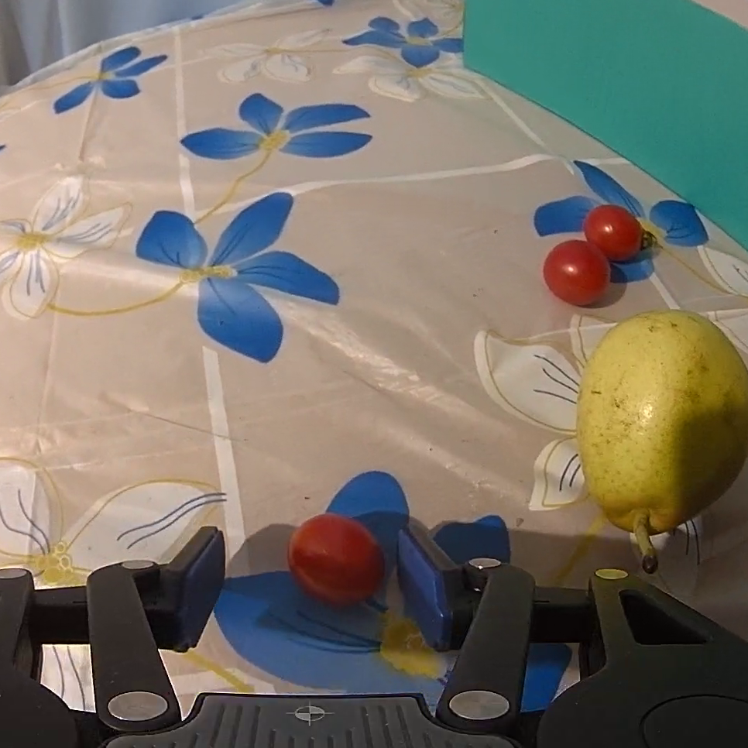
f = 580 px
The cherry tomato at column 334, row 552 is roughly 2.6 centimetres across.
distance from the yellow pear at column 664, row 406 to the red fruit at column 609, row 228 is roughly 12.4 centimetres
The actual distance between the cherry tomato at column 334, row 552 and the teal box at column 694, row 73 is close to 28.1 centimetres.
